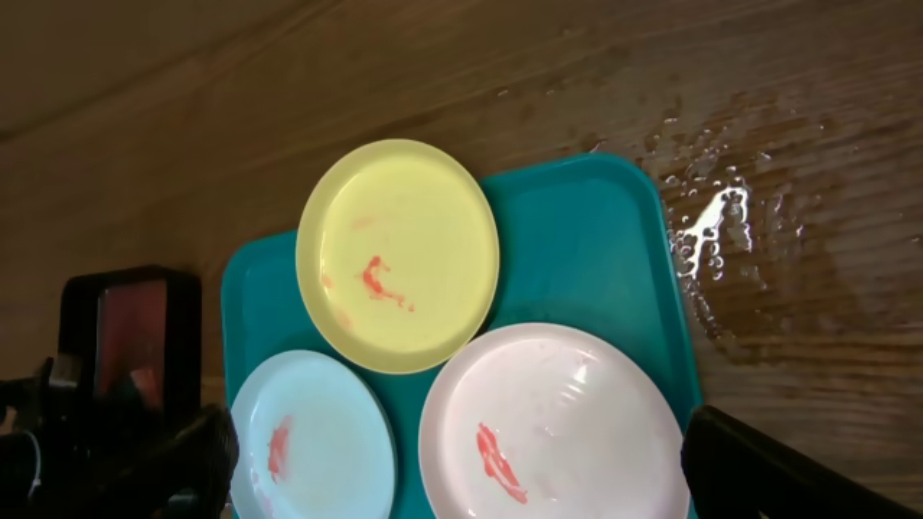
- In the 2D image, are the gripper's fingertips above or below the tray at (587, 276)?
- Below.
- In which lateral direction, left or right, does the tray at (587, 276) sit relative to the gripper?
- Right.
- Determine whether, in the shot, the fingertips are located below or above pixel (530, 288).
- Below.
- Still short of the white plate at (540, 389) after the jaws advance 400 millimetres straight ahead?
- Nope.
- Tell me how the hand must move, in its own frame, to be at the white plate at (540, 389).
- 58 millimetres right; 155 millimetres down; 195 millimetres forward.
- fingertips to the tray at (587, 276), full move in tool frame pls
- 92 millimetres right; 81 millimetres down; 230 millimetres forward.
